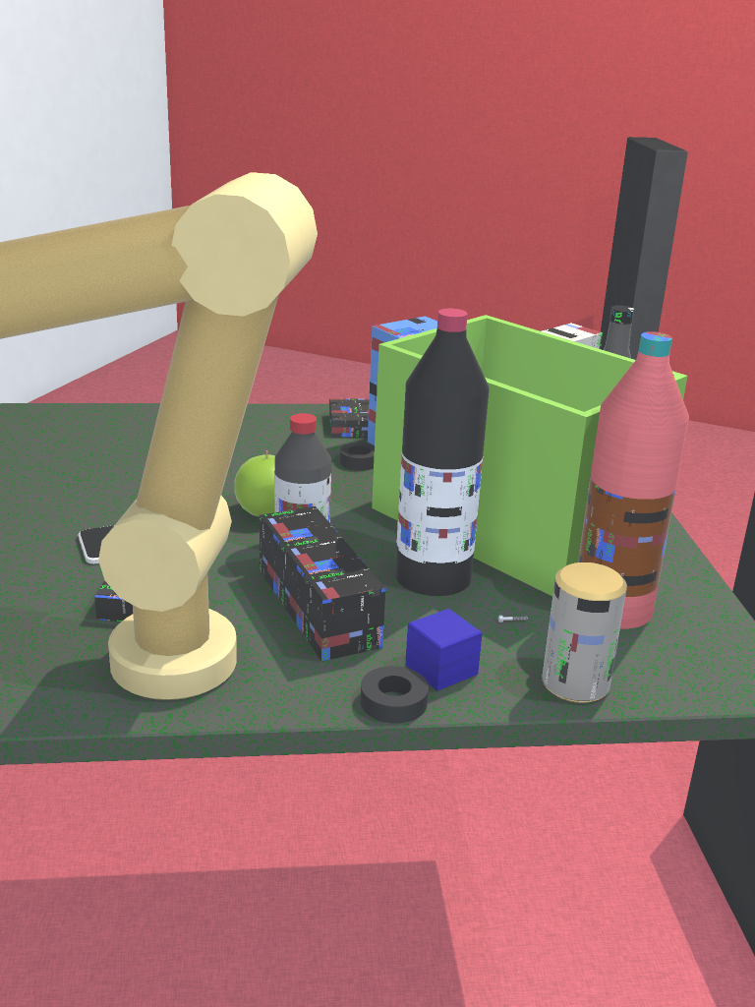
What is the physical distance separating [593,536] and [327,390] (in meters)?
3.27

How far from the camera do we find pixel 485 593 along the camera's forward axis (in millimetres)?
1196

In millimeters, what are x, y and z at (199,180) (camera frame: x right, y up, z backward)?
(-771, 1395, -4604)

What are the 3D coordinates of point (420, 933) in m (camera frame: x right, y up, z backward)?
(0.076, -0.765, -1.897)

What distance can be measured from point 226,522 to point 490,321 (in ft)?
1.77

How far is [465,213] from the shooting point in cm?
421.0

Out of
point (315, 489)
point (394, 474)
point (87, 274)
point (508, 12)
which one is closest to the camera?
point (87, 274)

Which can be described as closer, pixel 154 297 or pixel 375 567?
pixel 154 297

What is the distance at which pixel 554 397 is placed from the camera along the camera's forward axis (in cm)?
135.2

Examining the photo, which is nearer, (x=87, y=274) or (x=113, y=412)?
(x=87, y=274)

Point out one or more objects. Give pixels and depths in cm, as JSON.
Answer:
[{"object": "box", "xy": [321, 583], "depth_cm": 106.0}]

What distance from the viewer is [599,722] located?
100.0cm

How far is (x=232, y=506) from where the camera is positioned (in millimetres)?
1361

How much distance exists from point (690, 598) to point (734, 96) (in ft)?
9.94

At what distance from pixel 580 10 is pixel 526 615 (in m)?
3.24

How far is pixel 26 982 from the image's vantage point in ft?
5.82

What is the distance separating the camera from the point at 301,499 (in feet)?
3.98

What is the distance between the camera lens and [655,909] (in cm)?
197.0
